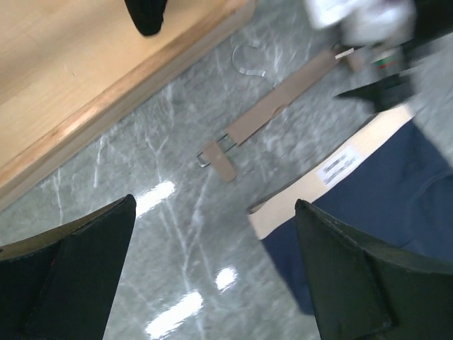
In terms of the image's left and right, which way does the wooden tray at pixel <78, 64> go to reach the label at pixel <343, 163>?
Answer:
right
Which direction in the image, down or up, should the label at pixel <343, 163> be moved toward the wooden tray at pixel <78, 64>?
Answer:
up
